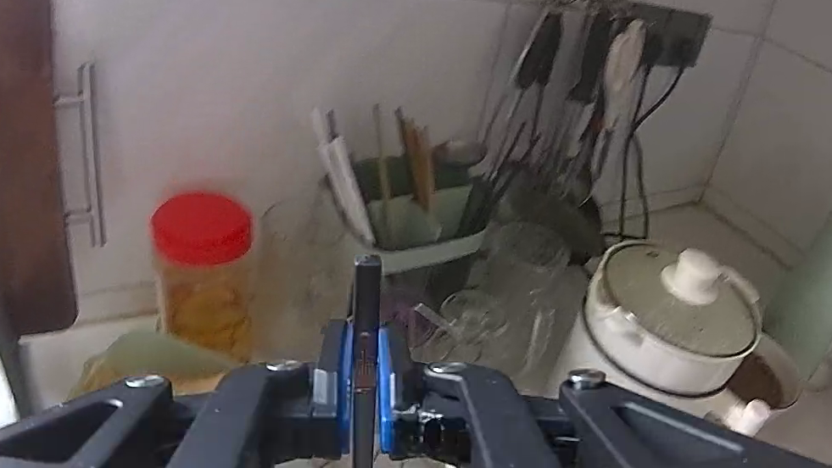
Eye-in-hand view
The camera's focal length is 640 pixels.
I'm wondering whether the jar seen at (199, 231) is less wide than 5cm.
no
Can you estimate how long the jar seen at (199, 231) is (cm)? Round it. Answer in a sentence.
End to end, the jar seen at (199, 231) spans about 15cm.
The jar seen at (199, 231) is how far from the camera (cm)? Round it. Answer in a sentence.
The z-distance from the camera to the jar seen at (199, 231) is 55cm.
